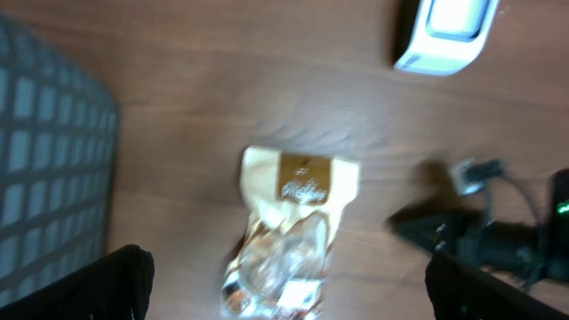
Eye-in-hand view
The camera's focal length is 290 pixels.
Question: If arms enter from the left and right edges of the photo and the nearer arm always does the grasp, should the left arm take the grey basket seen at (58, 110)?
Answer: yes

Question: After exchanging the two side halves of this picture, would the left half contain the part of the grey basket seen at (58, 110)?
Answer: no

